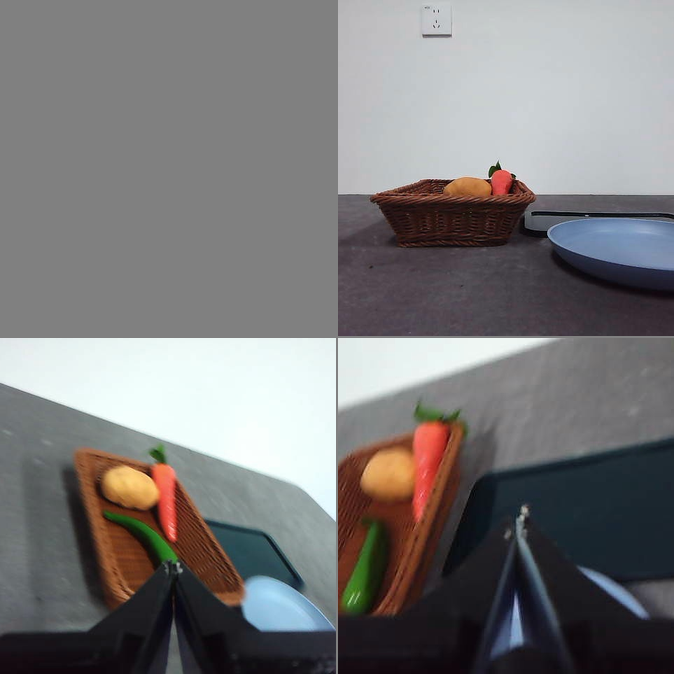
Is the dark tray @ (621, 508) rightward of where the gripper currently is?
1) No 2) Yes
2
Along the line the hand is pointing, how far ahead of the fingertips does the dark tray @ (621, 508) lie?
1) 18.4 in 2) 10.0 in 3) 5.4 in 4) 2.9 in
2
